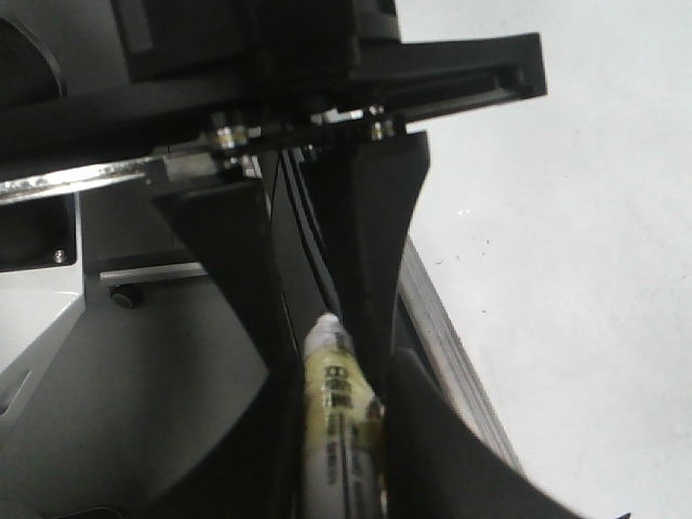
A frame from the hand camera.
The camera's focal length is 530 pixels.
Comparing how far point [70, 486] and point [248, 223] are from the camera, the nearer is point [248, 223].
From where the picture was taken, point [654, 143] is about 0.283 metres away.
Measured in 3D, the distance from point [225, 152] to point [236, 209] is 0.015 metres.
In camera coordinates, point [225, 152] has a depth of 0.125 metres.
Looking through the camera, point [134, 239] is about 1.200 metres away.
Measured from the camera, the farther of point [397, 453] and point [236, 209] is point [236, 209].
